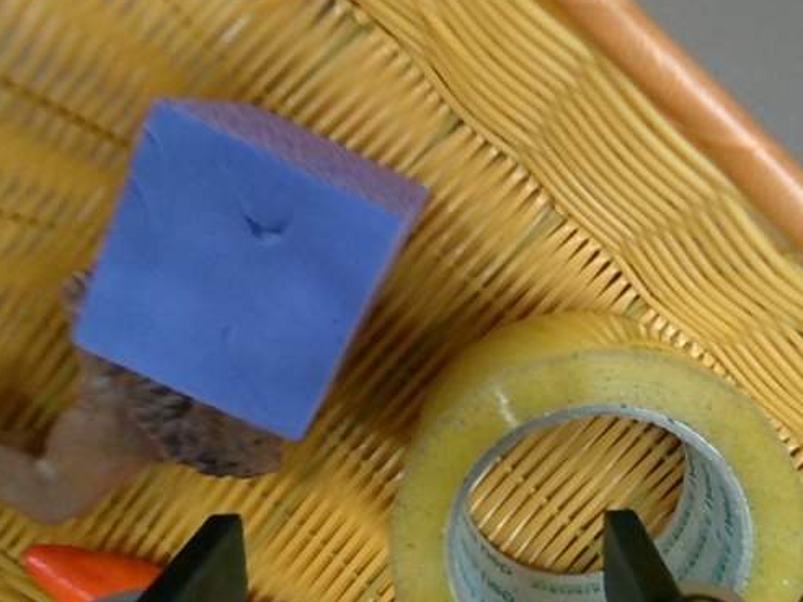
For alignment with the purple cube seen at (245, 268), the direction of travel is left.
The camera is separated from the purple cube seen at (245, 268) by 14.2 cm.
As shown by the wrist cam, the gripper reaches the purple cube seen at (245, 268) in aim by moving up.
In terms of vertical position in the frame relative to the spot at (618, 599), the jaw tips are further up.
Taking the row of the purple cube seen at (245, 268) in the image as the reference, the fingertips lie below it.
